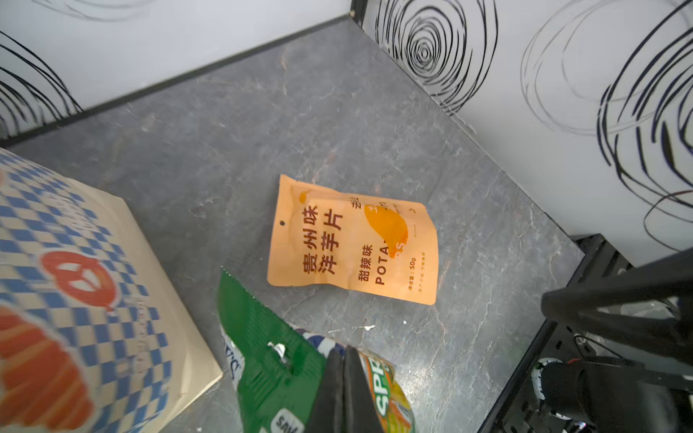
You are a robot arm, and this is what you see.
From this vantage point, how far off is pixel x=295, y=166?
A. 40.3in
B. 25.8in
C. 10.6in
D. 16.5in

D

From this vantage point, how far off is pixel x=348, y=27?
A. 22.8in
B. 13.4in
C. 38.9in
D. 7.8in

A

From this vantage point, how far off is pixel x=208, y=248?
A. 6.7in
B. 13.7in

B

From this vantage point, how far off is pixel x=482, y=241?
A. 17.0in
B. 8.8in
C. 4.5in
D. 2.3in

A

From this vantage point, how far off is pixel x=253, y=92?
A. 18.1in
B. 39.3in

A

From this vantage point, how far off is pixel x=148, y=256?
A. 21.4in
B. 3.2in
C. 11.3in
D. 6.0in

C

